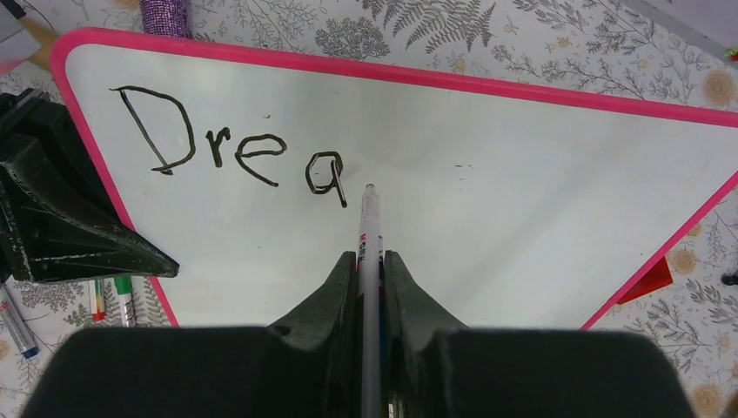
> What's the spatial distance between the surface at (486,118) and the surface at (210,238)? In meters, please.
~0.184 m
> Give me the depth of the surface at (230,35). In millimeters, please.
It's about 369 mm away.
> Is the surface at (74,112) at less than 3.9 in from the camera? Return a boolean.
false
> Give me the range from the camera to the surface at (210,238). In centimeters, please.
About 24.5 cm from the camera.
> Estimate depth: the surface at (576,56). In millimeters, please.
Depth: 406 mm.
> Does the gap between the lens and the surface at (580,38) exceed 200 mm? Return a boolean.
true
